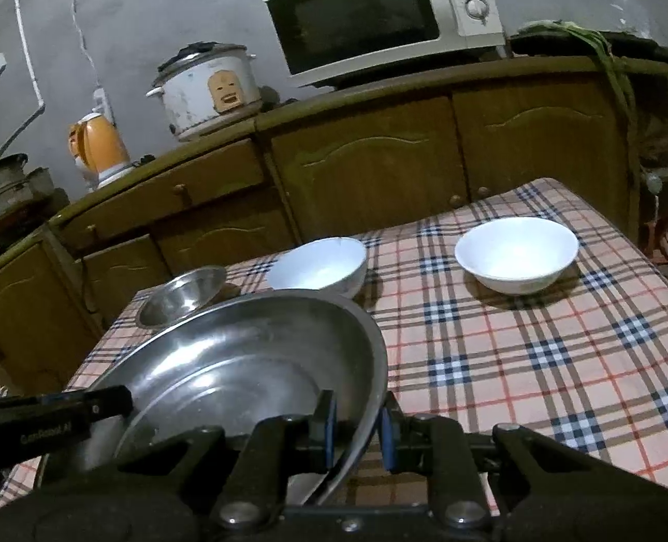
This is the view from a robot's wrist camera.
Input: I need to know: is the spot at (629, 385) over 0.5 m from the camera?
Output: No
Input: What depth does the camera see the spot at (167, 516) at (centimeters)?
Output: Approx. 4.8 cm
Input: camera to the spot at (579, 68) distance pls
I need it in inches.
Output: Approx. 21.2 in
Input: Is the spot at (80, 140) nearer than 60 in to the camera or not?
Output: Yes
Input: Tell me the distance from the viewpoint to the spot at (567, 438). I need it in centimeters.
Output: Approx. 23.4 cm
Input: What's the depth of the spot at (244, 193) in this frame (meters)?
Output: Approx. 0.818 m
